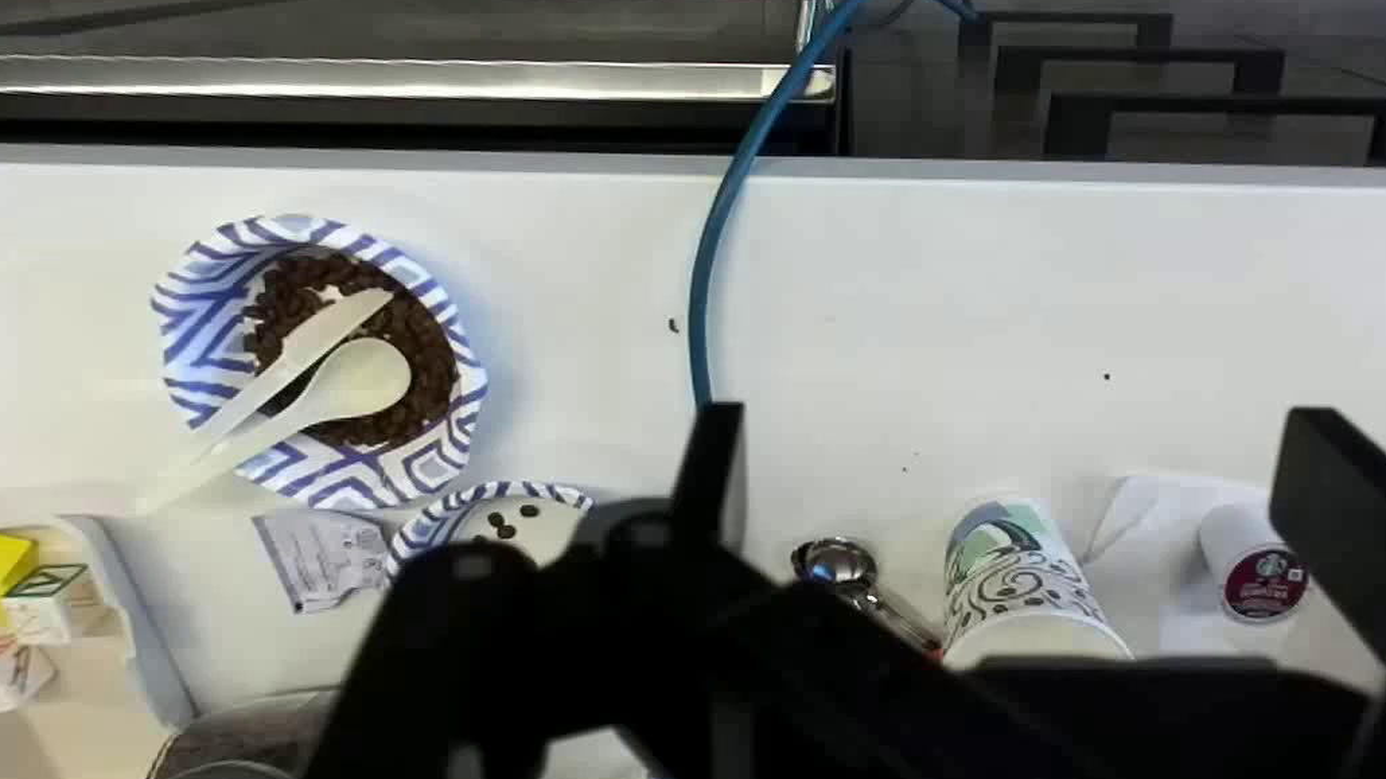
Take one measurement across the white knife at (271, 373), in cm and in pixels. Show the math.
Actual size ~ 12.1 cm
Edge pixels: (188, 443), (375, 288)
Apparent size = sqrt((375 - 188)**2 + (443 - 288)**2) = 243 px
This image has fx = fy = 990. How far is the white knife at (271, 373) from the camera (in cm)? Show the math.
Depth = focal length * actual size / apparent size = 990 * 12.1 / 243 = 49.3 cm
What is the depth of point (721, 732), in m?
0.097
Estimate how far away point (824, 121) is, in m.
0.504
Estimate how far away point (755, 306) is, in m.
0.483
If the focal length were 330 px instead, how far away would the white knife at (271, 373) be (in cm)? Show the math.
Depth = focal length * actual size / apparent size = 330 * 12.1 / 243 = 16.4 cm
